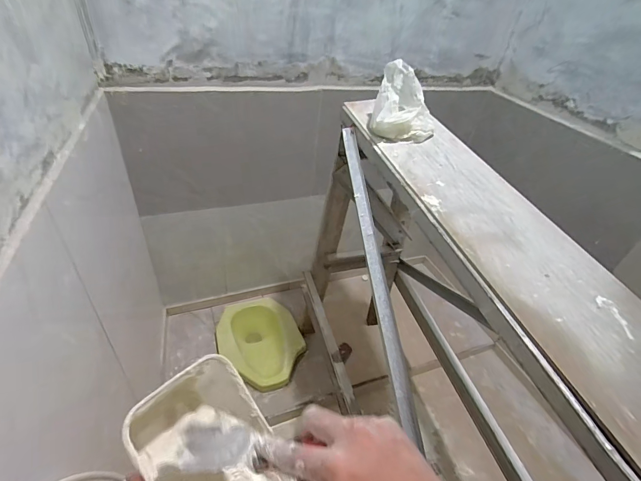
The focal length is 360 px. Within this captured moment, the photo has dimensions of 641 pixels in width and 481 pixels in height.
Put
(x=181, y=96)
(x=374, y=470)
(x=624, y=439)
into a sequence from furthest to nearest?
(x=181, y=96) > (x=624, y=439) > (x=374, y=470)

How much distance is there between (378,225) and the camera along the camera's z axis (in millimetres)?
1233

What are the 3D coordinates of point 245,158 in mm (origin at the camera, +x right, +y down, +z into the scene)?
(-296, -326, 1403)

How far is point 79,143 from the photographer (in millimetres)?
816

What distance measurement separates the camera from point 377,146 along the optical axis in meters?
0.81

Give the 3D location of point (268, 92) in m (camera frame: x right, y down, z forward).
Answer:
(-0.189, -0.538, 1.290)

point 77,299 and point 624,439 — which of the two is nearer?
point 624,439

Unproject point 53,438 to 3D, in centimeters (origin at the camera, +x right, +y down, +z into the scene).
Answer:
(-43.5, 32.4, 58.0)

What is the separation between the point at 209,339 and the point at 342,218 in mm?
868

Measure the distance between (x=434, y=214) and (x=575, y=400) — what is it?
0.34m

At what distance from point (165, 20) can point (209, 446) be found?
1150mm

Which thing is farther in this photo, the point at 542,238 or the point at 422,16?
the point at 422,16

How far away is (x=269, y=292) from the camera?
1.80 m

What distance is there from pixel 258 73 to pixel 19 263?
97.4 centimetres

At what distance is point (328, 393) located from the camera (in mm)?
1386

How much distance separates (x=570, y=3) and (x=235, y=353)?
1.86 metres

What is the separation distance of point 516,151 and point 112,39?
1.59 meters

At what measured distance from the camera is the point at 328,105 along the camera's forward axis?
1357mm

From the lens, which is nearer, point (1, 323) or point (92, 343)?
point (1, 323)

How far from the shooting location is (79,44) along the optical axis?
952 millimetres

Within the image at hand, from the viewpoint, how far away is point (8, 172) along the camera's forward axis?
54.2cm

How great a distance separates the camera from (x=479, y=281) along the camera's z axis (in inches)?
21.27

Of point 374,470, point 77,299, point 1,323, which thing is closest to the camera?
point 374,470
